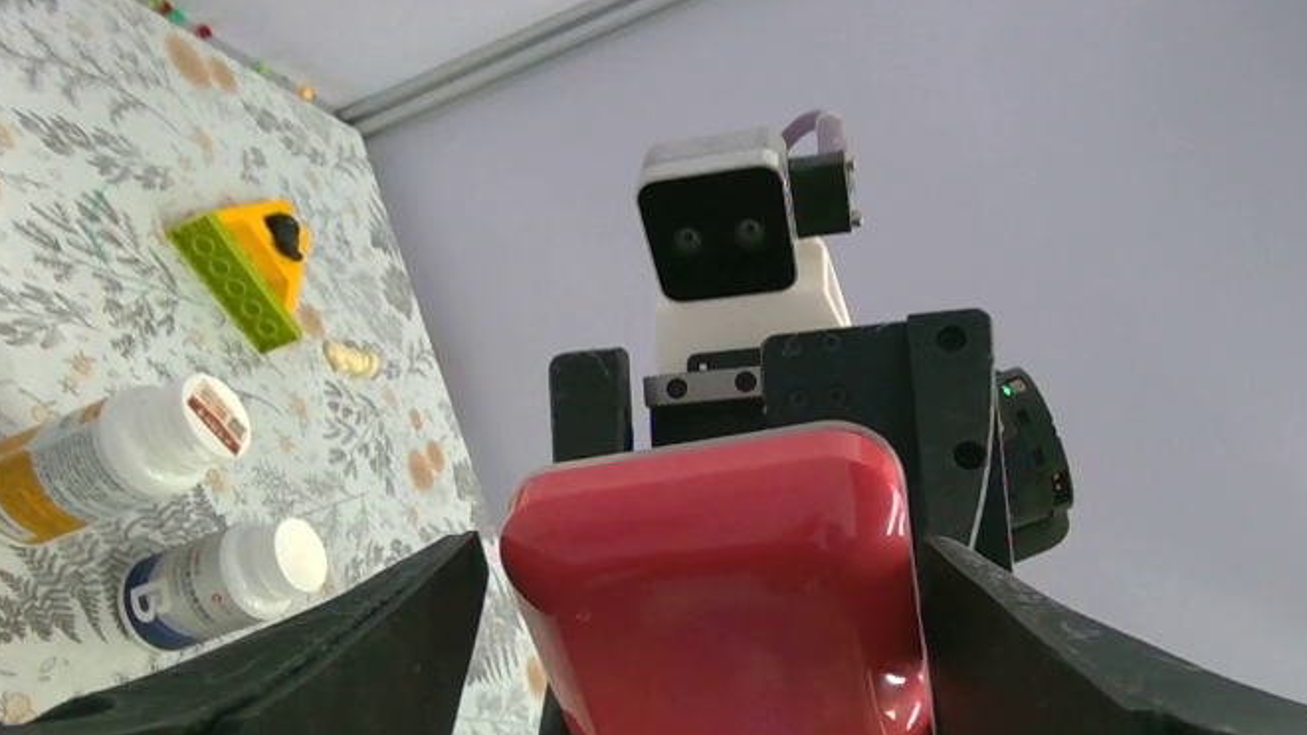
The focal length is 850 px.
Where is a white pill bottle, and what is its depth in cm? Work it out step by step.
Pixel: (123, 452)
Opposite edges: (87, 406), (125, 512)
Span in pixels = √((125 - 87)² + (512 - 406)²) = 113 px
Physical span ≈ 4.7 cm
Distance from the camera = focal length × physical span / span in pixels = 850 × 4.7 / 113 = 35.4 cm
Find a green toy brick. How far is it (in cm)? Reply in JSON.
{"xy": [204, 240], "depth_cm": 54.0}
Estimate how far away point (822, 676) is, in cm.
13.5
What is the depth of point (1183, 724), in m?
0.069
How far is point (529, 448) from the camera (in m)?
0.899
